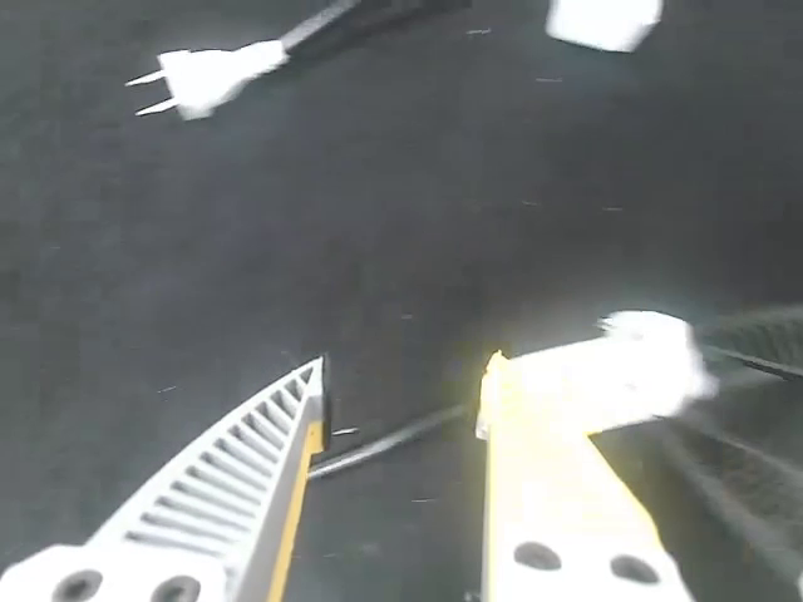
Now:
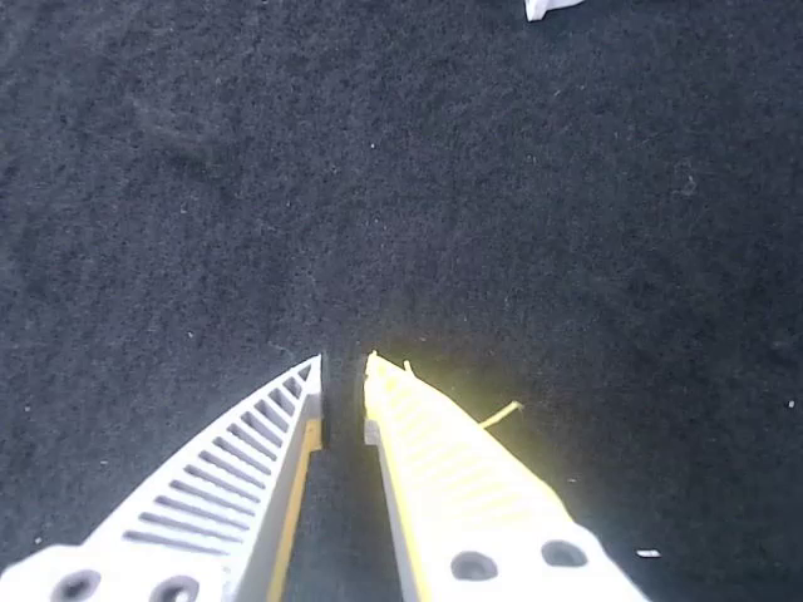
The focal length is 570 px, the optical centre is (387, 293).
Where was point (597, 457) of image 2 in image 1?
hidden
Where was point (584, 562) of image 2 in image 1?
on the gripper
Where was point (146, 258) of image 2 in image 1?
out of view
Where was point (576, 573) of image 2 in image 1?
on the gripper
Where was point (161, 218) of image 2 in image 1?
out of view
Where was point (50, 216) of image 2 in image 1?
out of view
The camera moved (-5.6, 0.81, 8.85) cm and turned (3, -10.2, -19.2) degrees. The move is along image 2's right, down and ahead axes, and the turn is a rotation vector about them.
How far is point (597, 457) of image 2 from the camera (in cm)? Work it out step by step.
Match in image 1: hidden, so can't triangulate
Depth by eye ≈ 13.0 cm
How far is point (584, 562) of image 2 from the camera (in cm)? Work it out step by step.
Match in image 1: it moves with the camera, so can't triangulate
Depth by eye ≈ 7.3 cm
